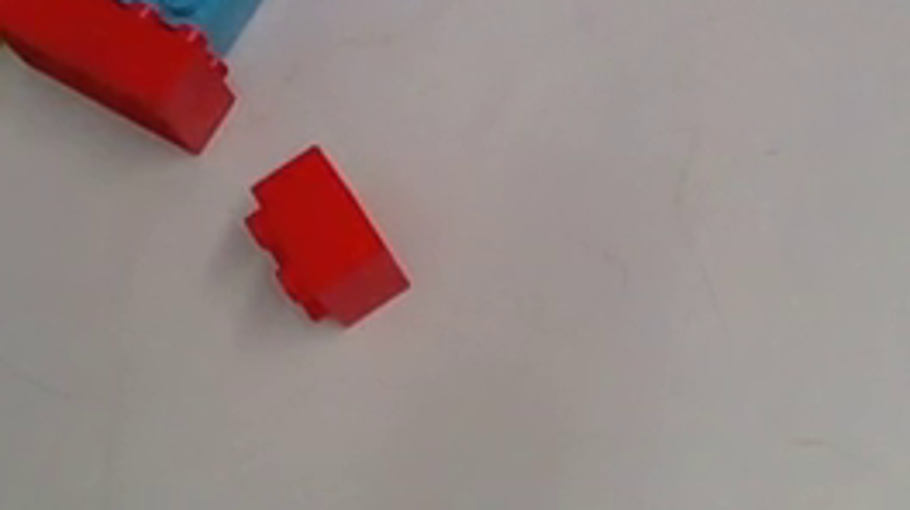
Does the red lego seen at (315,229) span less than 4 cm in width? Yes.
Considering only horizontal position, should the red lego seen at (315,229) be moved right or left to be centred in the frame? Right.
